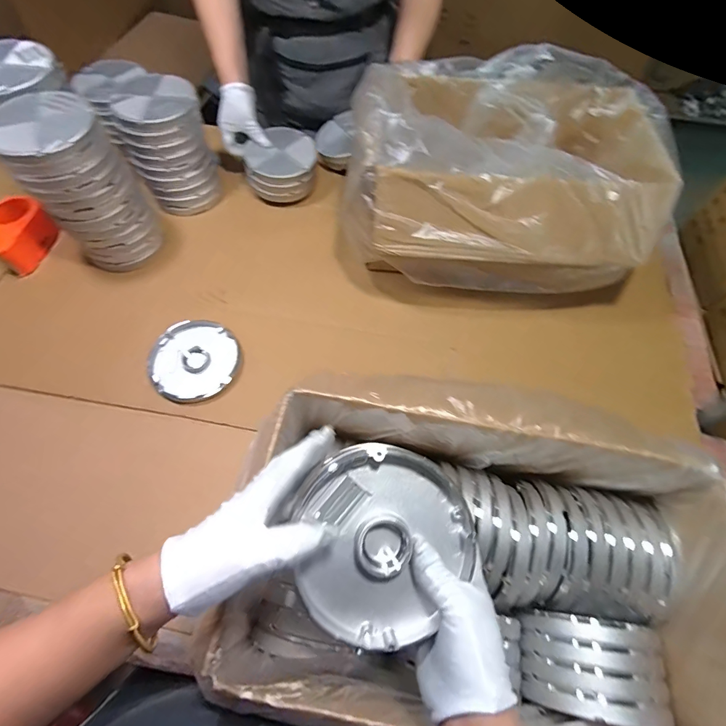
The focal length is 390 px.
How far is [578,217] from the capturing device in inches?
21.75

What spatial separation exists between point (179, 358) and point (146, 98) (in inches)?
16.99

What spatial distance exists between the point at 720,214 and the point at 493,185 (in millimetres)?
636

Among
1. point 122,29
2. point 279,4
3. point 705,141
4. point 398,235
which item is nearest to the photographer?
point 398,235

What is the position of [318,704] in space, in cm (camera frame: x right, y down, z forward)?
(-3.4, 26.5, 30.6)

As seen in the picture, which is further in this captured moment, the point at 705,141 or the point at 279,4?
the point at 705,141

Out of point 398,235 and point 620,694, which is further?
point 398,235

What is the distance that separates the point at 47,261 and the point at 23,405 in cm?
27.1

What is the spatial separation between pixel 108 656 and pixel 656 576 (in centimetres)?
49.0

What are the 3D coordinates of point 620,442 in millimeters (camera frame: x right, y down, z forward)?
(258, 80, 394)

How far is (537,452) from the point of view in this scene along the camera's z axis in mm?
420

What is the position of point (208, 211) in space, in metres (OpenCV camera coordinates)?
(-0.295, -0.289, 0.750)

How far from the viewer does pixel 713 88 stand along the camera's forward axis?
1598 millimetres

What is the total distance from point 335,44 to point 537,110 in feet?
1.416

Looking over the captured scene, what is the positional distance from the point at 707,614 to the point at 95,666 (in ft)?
1.673

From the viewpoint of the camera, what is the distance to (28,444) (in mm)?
618

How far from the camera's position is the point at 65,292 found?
26.63 inches

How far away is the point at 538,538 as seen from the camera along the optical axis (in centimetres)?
42.2

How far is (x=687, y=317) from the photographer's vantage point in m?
0.689

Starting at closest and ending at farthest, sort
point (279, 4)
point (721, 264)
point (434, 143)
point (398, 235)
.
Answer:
1. point (434, 143)
2. point (398, 235)
3. point (279, 4)
4. point (721, 264)

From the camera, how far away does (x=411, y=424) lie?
1.340ft

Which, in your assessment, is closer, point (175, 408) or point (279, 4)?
point (175, 408)

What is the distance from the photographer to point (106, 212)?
599mm
